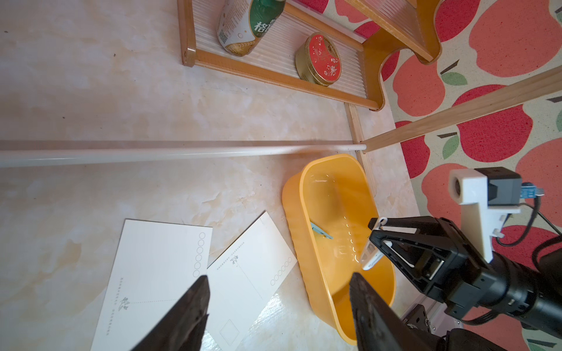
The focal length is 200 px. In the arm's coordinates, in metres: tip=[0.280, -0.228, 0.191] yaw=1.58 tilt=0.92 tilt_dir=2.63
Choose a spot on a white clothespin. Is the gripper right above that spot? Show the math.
White clothespin: at (372, 258)
Where the gripper would land: (196, 255)
Gap right in the picture ≈ 0.187 m
Gap up in the picture ≈ -0.006 m
Picture right, in the arm's axes = (cos(yaw), sin(yaw)) = (cos(1.58), sin(1.58)) = (-0.009, 1.000)
Picture up, in the arm's axes = (-sin(yaw), cos(yaw)) = (-1.000, -0.009)
Move = gap right × picture right + gap up × picture up = 0.187 × (-0.009, 1.000) + (-0.006) × (-1.000, -0.009) = (0.004, 0.187) m
New position = tip + move = (0.280, -0.228) + (0.004, 0.187) = (0.284, -0.041) m
Length of the move = √(0.004² + 0.187²) = 0.187 m
Lined up (within 0.02 m)? 0.187 ≥ 0.02, so no
